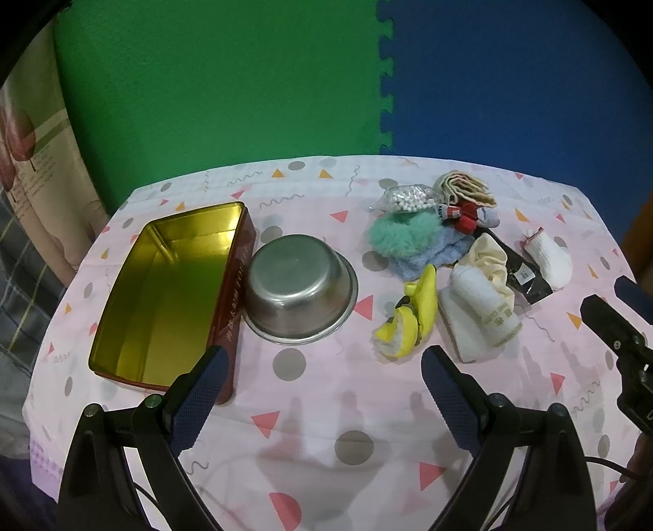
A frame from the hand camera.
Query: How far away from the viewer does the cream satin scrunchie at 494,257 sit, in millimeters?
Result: From the lens, the cream satin scrunchie at 494,257 is about 217mm away.
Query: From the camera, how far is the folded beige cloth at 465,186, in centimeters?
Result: The estimated depth of the folded beige cloth at 465,186 from the camera is 24.3cm.
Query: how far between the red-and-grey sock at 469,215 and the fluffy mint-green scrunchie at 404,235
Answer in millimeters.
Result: Measured in 3D, the distance from the red-and-grey sock at 469,215 to the fluffy mint-green scrunchie at 404,235 is 76mm.
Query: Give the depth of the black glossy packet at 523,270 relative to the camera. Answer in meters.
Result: The black glossy packet at 523,270 is at a depth of 0.212m.
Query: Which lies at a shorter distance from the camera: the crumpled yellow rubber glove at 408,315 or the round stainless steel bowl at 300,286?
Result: For the crumpled yellow rubber glove at 408,315 versus the round stainless steel bowl at 300,286, closer to the camera is the crumpled yellow rubber glove.
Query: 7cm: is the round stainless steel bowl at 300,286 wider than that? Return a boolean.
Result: true
